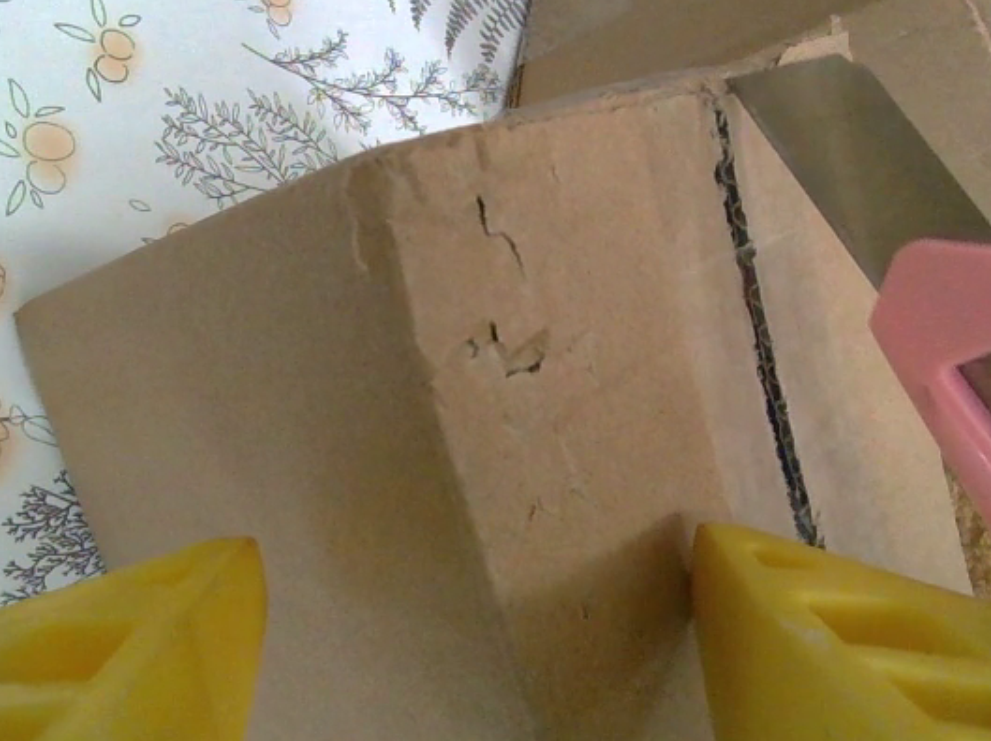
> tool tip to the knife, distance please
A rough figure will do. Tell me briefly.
The straight-line distance between the gripper tips and the knife is 7 cm.
